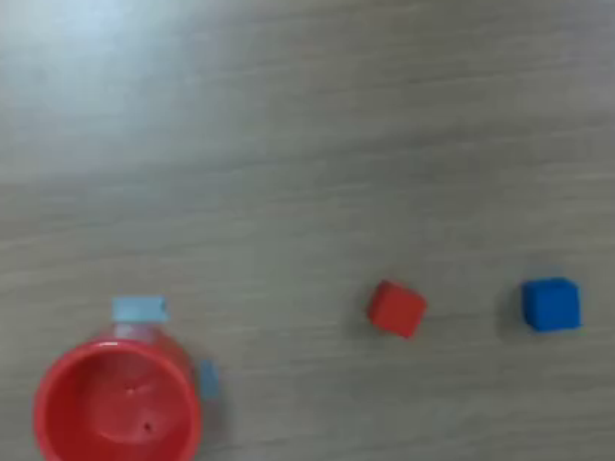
(1) Tell me if the red cube at 394,311 would slide into a 41 millimeters opening without touching the sides. Return JSON.
Solution: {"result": true}
